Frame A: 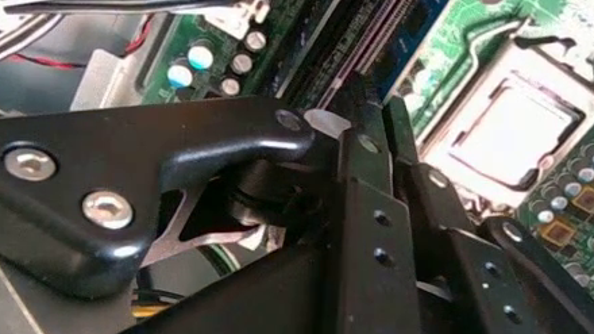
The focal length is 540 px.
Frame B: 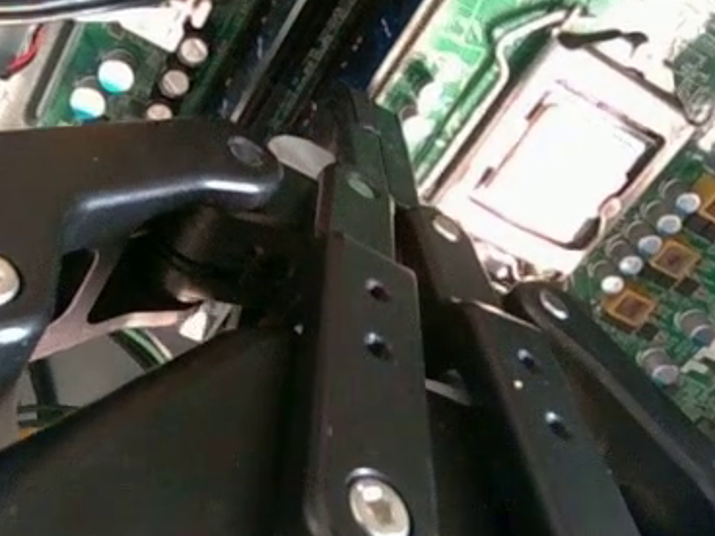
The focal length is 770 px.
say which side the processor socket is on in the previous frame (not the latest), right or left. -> right
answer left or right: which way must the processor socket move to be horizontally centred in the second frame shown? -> left
